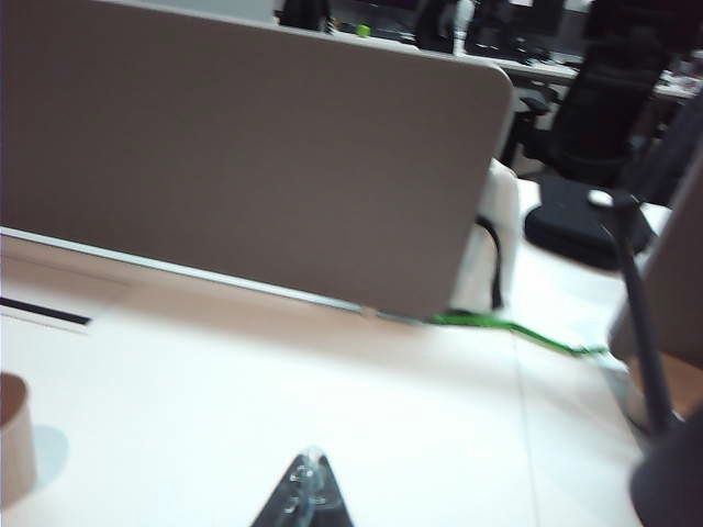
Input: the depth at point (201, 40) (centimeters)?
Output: 53.3
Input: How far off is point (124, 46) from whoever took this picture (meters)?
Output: 0.552
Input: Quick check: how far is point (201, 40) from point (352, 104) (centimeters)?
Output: 17.3
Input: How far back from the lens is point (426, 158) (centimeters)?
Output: 55.4
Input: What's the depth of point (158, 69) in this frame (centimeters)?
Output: 55.8
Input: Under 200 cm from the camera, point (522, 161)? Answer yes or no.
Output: No.
